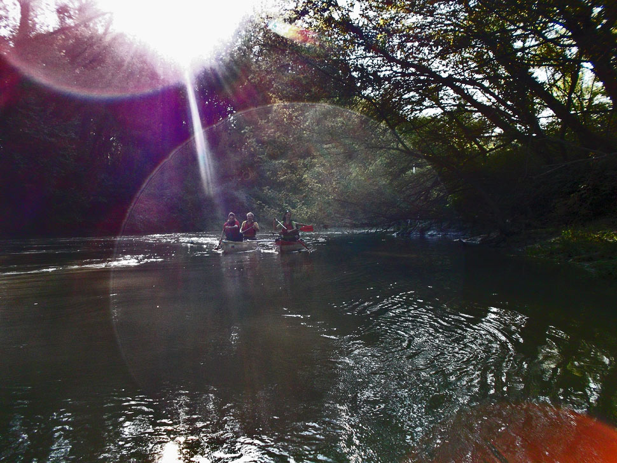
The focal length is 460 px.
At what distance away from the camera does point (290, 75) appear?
13.4m

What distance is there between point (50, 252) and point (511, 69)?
653 inches

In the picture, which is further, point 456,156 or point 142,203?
point 142,203

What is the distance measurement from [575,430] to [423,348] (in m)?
1.97

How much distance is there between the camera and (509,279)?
965 cm

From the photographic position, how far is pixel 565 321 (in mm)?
6117

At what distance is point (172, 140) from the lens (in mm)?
36250

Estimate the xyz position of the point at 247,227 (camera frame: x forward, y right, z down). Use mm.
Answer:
(19375, -2596, -175)

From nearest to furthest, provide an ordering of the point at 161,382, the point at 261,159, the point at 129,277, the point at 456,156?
the point at 161,382 < the point at 129,277 < the point at 456,156 < the point at 261,159

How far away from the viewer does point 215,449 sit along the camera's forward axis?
3113 mm

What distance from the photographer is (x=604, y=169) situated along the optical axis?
12031 mm

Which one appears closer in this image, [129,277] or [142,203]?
[129,277]

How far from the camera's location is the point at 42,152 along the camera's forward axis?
26125mm

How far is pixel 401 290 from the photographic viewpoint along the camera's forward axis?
859 centimetres

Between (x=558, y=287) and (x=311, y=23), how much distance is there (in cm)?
930

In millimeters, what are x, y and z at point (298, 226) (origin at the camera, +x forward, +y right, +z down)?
(21922, -472, -259)

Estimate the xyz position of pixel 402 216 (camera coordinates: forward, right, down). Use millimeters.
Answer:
(18094, 3731, -590)

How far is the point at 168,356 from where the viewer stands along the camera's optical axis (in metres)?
4.97

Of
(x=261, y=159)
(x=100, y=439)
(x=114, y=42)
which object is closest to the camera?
(x=100, y=439)

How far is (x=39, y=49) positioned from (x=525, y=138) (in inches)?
994

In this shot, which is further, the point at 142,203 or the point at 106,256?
the point at 142,203

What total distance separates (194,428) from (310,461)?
37.2 inches

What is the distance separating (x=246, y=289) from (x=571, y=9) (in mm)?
8325
